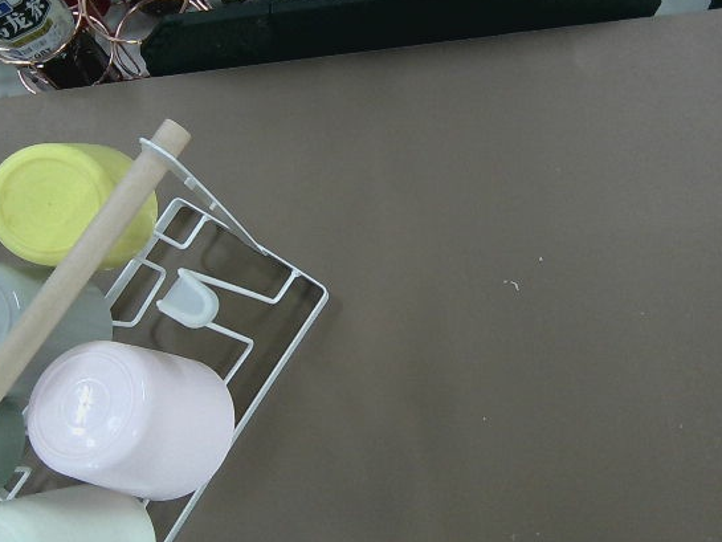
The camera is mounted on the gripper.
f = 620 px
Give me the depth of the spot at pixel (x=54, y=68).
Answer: about 0.502 metres
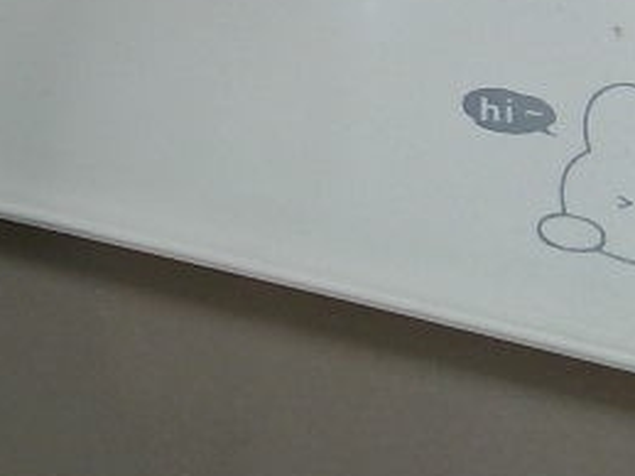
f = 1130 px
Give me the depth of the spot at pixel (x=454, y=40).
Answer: about 0.381 metres
